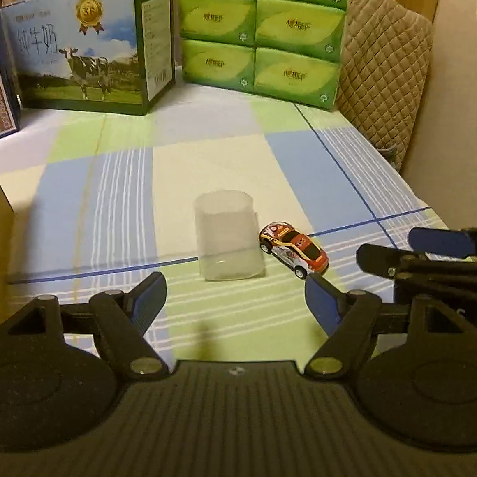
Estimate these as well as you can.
Query: Asked to hand over the left-hand one of the two as seen in the picture, which would you give, the car or the cow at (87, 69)?
Result: the cow
Query: If sunlight bounced off a mirror at the cow and landed on the plastic cup, which way in the frame would the reflected light travel, left or right?
Result: right
Query: If this image loads line by line from the top down, which of the cow or the plastic cup appears on screen first?
Result: the cow
Query: Held up at the same distance, which would hide a larger area of the wall behind it, the cardboard box at (92, 45) or the plastic cup?
Result: the cardboard box
Query: If pixels are streamed from the bottom row upward, does the cow arrive after the plastic cup?
Result: yes
Query: The cardboard box at (92, 45) is bigger than the plastic cup in real life: true or false?
Result: true
